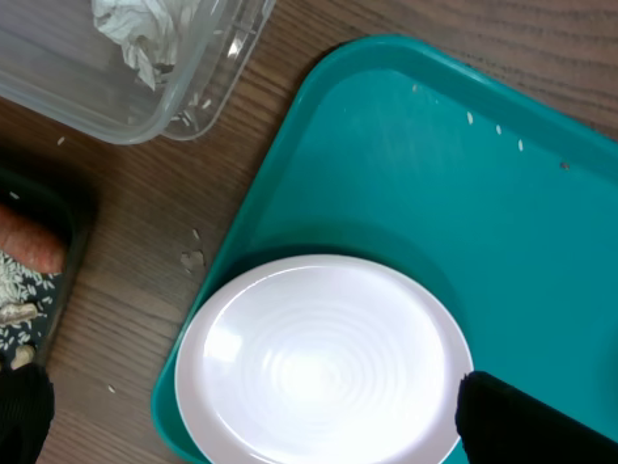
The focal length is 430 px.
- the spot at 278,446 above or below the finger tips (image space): below
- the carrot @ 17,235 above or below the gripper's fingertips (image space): above
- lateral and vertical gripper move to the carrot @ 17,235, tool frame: left: 13.9 centimeters; down: 3.5 centimeters
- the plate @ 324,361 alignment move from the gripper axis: right: 4.6 centimeters; down: 12.7 centimeters
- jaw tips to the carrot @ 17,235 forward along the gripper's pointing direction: 15.1 centimeters
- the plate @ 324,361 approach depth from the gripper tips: 14.9 centimeters
